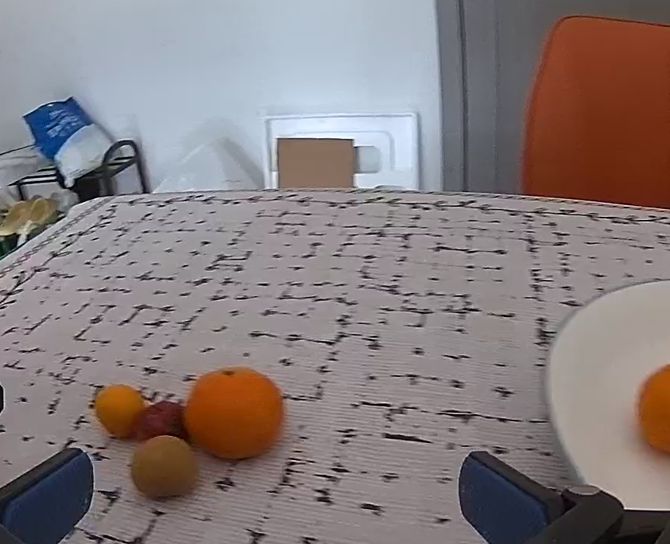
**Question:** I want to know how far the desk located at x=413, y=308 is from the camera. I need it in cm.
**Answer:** 33.6

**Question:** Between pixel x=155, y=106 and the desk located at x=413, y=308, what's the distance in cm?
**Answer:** 172.8

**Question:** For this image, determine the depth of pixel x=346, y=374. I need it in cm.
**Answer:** 28.6

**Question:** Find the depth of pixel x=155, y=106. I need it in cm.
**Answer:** 183.3

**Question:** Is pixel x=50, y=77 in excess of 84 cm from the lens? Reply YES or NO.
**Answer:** YES

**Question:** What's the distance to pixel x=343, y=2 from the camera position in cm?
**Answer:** 155.8

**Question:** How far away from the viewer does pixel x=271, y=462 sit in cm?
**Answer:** 23.8

